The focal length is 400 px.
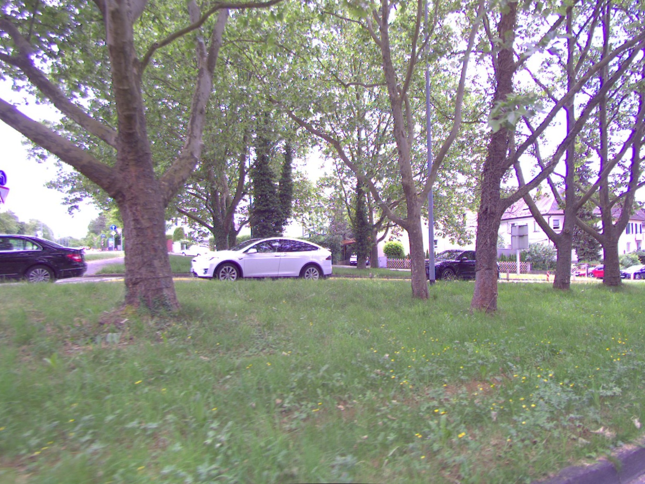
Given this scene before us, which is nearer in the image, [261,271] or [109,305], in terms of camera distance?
[109,305]

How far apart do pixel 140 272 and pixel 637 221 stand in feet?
256

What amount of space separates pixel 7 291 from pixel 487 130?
8806 mm

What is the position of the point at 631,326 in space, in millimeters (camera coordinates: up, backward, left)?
(-1334, -6340, -5073)

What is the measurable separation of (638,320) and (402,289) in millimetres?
5192

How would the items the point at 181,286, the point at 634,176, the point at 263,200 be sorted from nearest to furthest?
the point at 181,286 → the point at 634,176 → the point at 263,200

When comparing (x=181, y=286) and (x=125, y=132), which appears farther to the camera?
(x=181, y=286)

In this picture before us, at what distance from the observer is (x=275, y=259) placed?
44.8 feet

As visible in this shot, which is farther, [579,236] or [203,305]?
[579,236]

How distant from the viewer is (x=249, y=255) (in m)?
13.2

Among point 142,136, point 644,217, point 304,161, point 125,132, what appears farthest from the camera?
point 644,217

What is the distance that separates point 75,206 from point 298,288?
53.4ft

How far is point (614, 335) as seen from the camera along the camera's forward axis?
5.36 metres

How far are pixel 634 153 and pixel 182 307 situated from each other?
60.9 ft

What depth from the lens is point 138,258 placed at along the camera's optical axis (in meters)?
6.10

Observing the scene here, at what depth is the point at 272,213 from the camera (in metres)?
28.8

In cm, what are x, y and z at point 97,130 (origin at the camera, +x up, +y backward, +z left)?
(174, -662, 367)

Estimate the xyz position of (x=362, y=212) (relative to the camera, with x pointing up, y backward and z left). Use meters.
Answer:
(1.90, -26.89, -2.70)

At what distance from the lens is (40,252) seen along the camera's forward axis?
10.9 meters

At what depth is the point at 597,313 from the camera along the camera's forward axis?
25.3ft

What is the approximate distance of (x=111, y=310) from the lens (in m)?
6.11

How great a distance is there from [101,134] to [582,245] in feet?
168

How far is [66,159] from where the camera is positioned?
5.61 metres
